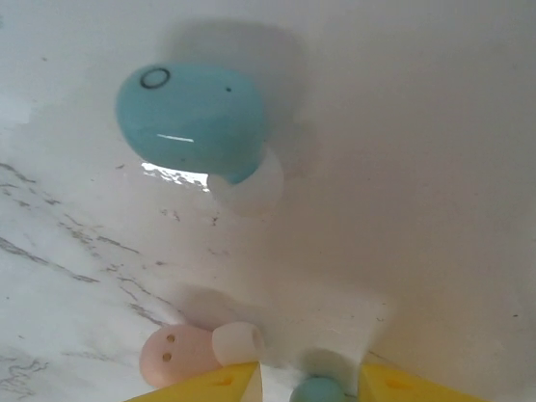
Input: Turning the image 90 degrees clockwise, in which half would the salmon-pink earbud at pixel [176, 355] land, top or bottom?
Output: top
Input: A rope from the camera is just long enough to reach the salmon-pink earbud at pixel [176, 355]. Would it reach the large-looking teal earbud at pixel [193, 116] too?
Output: yes
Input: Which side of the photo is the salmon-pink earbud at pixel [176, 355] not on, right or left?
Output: right
